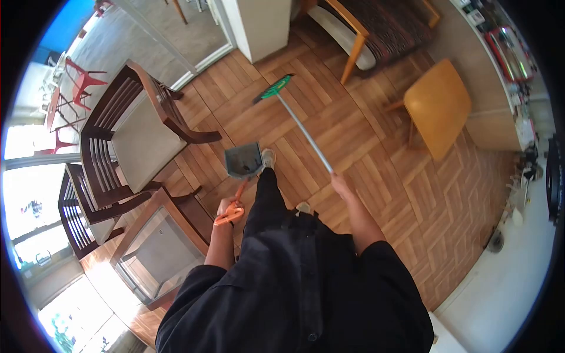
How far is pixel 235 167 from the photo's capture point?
4.041 feet

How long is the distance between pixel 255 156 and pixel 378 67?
138.6 cm

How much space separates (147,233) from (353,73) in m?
2.58

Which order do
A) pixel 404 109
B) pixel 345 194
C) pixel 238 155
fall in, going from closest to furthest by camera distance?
pixel 345 194 → pixel 238 155 → pixel 404 109

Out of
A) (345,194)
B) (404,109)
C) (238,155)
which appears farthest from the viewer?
(404,109)

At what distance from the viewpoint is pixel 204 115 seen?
1331mm

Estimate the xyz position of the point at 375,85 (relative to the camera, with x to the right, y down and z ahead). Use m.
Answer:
(0.872, -0.892, 1.374)

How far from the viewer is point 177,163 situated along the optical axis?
1.38 m

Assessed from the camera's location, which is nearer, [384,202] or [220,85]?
[220,85]

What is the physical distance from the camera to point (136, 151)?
81.6 cm

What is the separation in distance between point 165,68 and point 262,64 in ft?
3.13

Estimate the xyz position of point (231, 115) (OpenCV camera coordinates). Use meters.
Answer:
(-0.410, -0.512, 1.347)

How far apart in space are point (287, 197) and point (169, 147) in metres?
0.92

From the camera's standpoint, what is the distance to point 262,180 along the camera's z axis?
1187 millimetres

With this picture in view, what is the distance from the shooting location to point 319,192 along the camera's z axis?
143.2 centimetres

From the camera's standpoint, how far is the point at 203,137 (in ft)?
3.72

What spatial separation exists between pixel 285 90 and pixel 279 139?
401 millimetres

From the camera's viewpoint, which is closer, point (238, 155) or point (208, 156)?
point (238, 155)

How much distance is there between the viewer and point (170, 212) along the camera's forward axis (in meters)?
0.83

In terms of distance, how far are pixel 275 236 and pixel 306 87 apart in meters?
1.29

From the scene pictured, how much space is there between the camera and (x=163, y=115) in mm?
573

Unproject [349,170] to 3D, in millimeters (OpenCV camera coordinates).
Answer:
(550, -80, 1426)
